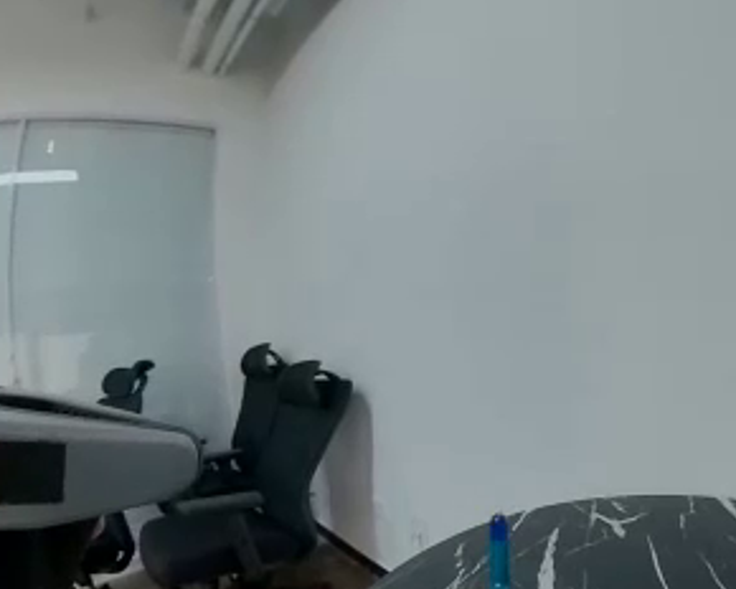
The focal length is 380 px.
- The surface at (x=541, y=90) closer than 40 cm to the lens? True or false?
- False
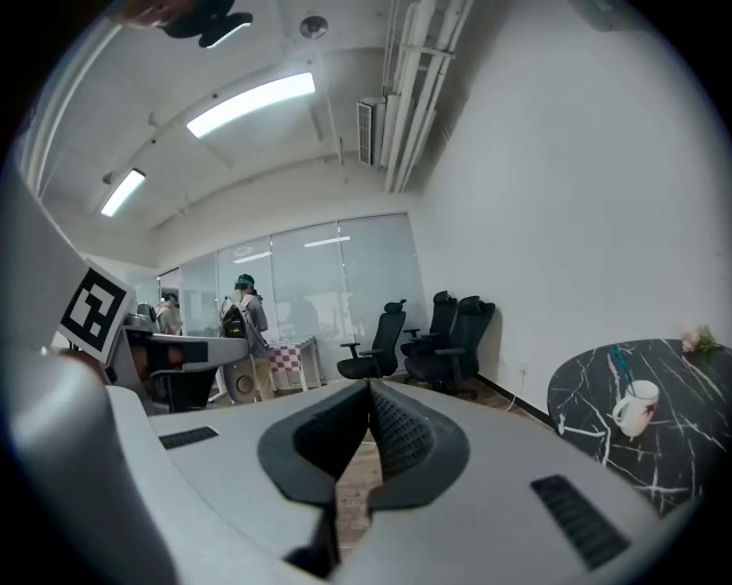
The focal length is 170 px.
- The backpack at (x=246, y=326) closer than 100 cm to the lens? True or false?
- False
